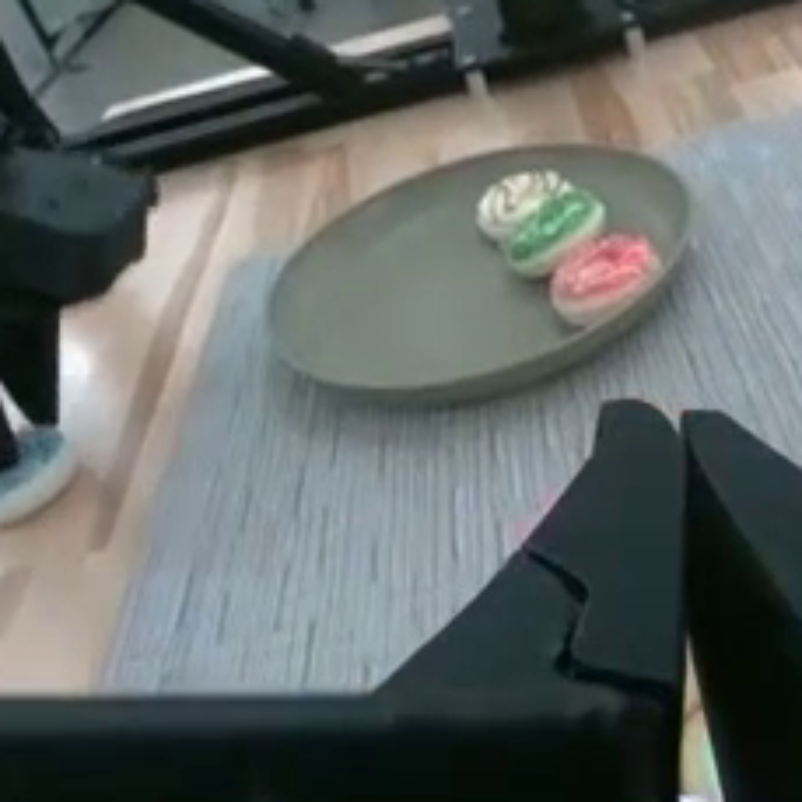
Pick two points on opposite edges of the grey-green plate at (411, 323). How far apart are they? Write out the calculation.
Physical span ~ 18.7 cm
Opposite edges: (272, 329), (686, 226)
Apparent span = sqrt((686 - 272)**2 + (329 - 226)**2) = 427 px
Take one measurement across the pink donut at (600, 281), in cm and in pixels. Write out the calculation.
Physical span ~ 4.6 cm
Opposite edges: (556, 300), (653, 252)
Apparent span = sqrt((653 - 556)**2 + (300 - 252)**2) = 108 px
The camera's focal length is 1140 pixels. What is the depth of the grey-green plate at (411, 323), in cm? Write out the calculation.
Depth = focal length * physical span / apparent span = 1140 * 18.7 / 427 = 49.9 cm
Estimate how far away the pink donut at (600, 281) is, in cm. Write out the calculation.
Depth = focal length * physical span / apparent span = 1140 * 4.6 / 108 = 48.6 cm
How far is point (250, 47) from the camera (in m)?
0.729
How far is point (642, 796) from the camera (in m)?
0.037
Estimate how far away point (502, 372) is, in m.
0.435
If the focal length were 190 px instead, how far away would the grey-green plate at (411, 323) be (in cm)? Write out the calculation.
Depth = focal length * physical span / apparent span = 190 * 18.7 / 427 = 8.3 cm
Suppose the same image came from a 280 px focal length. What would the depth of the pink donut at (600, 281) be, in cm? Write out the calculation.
Depth = focal length * physical span / apparent span = 280 * 4.6 / 108 = 11.9 cm
